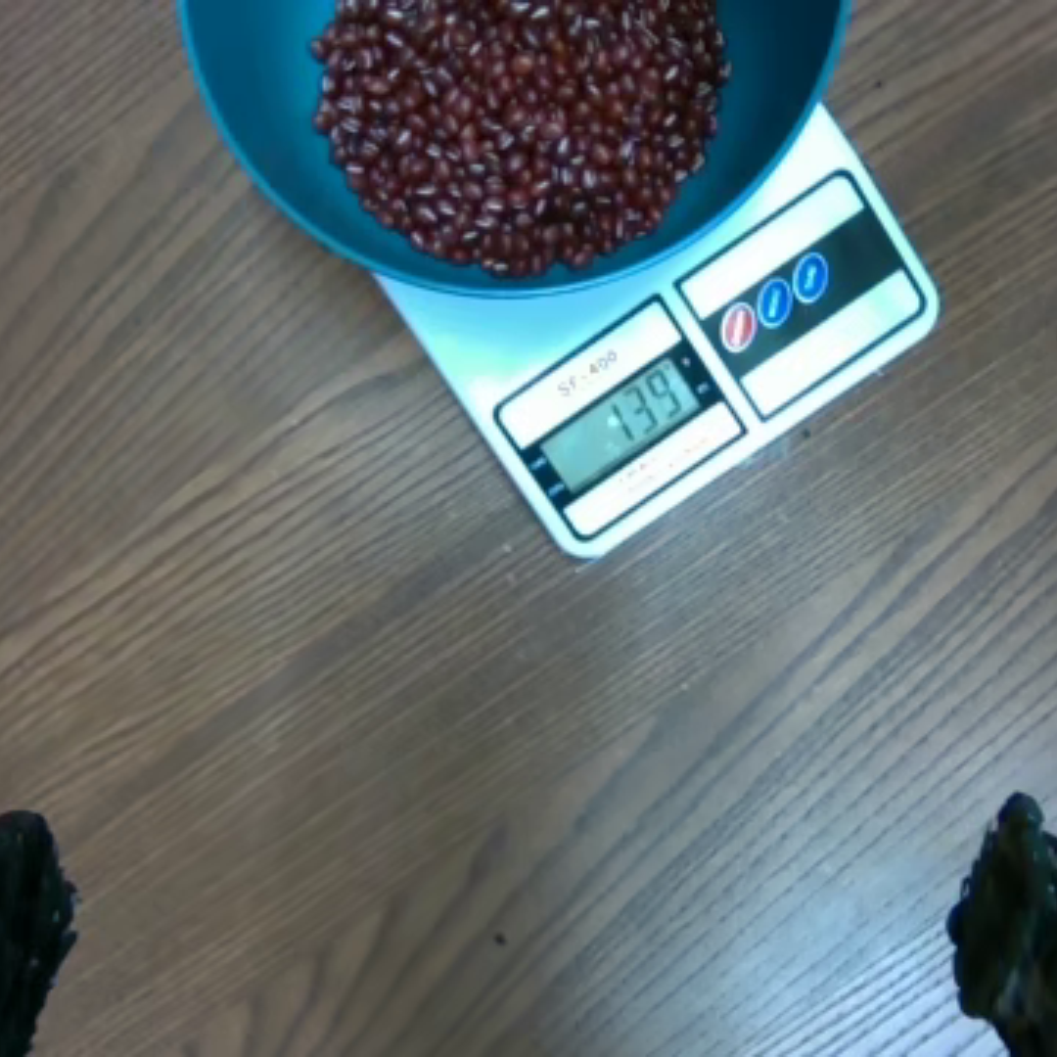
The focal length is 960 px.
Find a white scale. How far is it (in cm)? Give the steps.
Location: (629, 383)
Endpoints: (476, 427), (865, 169)
Size in the image = sqrt((865 - 476)^2 + (427 - 169)^2) = 467 px
True size: about 15.4 cm
Distance from the camera = focal length * true size / size in the image = 960 * 15.4 / 467 = 31.7 cm
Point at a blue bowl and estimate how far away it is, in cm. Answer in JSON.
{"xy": [785, 83], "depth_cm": 25.9}
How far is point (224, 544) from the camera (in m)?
0.346
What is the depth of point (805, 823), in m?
0.343
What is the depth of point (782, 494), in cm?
33.8
